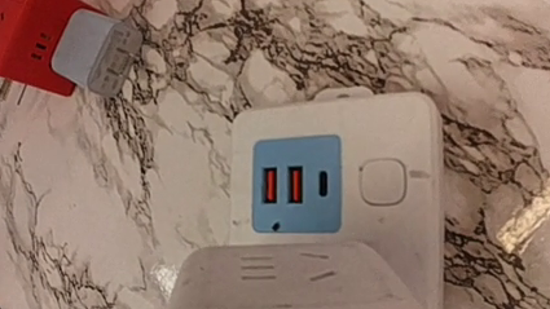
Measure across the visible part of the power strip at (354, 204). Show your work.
True size ≈ 7.6 cm
Opposite edges: (232, 201), (443, 207)
Size in pixels = √((443 - 232)² + (207 - 201)²) = 211 px
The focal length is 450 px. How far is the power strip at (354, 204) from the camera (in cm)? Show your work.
Distance = focal length · true size / size in pixels = 450 · 7.6 / 211 = 16.2 cm
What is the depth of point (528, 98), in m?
0.152
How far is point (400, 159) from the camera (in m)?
0.143
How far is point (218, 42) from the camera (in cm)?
21.2
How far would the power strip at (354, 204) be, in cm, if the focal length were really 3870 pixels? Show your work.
Distance = focal length · true size / size in pixels = 3870 · 7.6 / 211 = 139.4 cm
